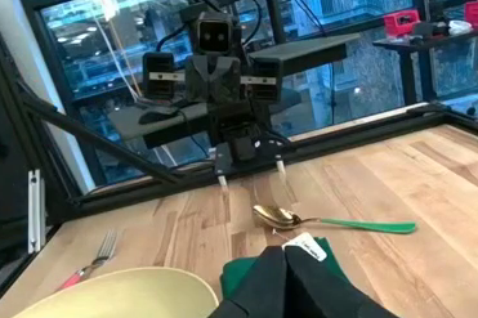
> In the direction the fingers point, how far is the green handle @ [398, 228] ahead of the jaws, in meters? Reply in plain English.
Projected onto the approach axis, the distance from the fingertips to the green handle @ [398, 228] comes to 0.333 m.
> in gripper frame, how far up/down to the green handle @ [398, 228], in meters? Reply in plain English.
For the arm to point straight at the green handle @ [398, 228], its up/down shift in the gripper's own frame is 0.149 m down.
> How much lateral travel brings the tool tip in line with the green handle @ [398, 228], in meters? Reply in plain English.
The left-right offset of the green handle @ [398, 228] with respect to the end effector is 0.158 m to the right.
